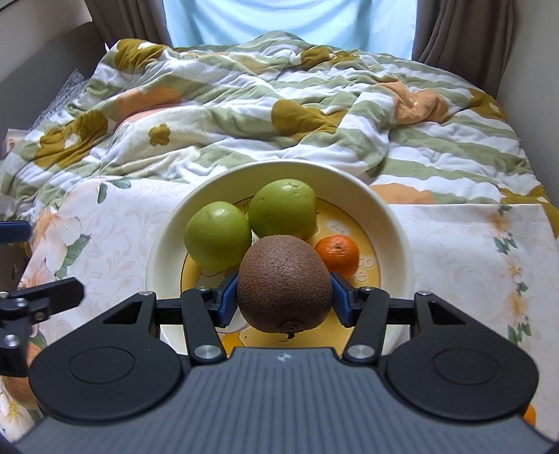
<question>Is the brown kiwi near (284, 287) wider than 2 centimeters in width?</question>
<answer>yes</answer>
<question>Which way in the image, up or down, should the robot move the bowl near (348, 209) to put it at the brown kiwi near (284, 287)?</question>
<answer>down</answer>
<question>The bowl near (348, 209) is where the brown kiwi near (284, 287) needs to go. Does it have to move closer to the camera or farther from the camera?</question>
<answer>farther</answer>
